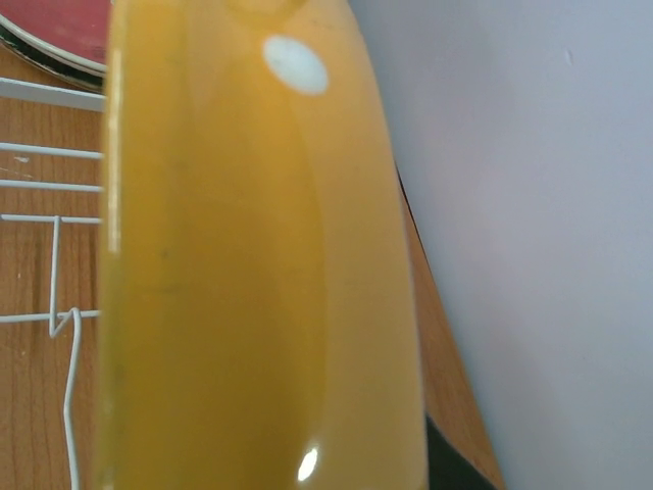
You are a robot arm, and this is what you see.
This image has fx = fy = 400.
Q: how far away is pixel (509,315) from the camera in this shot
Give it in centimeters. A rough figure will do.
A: 35 cm
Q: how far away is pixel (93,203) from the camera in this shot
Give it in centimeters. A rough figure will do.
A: 28 cm
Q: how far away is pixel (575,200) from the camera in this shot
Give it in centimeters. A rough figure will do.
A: 30 cm
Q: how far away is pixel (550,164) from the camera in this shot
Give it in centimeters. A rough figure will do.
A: 32 cm
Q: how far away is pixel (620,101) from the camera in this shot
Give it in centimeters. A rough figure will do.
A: 28 cm
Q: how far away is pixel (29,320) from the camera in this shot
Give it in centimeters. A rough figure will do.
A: 23 cm
